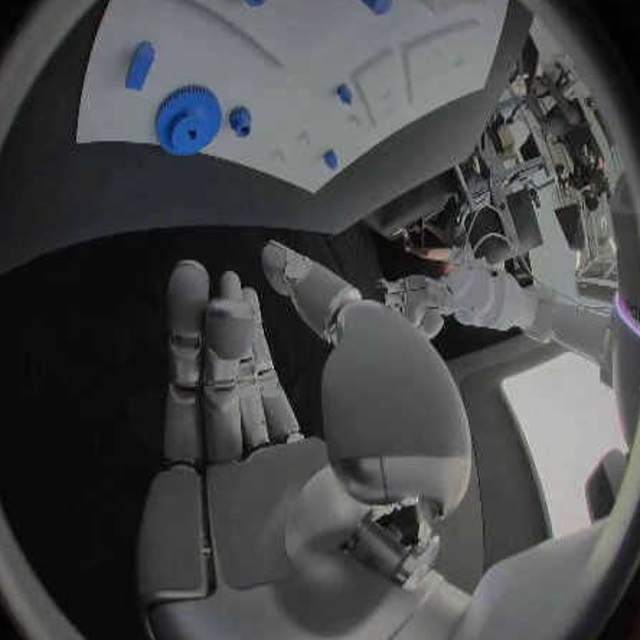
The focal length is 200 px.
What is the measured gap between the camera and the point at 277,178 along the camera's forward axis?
0.294 meters

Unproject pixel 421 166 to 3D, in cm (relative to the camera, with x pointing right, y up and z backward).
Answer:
(30.9, 36.7, -47.7)

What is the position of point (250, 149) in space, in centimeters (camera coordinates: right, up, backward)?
(-8.3, 17.1, -19.8)

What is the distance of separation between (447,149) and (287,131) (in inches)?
19.34

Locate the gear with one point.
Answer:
(183, 120)

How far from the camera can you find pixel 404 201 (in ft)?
4.319

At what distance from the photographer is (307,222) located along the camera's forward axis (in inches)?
22.18

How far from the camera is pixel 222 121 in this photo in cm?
14.3

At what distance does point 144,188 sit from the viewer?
15.0 cm

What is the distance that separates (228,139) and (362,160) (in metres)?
0.287

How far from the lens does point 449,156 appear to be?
456mm

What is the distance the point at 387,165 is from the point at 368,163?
0.073m

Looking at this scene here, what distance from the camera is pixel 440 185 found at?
44.82 inches

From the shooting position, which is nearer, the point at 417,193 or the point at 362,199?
the point at 362,199

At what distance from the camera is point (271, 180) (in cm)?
29.2

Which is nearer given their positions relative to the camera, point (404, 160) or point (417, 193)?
point (404, 160)

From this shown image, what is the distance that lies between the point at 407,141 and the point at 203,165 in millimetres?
390

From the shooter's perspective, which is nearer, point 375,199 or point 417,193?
point 375,199
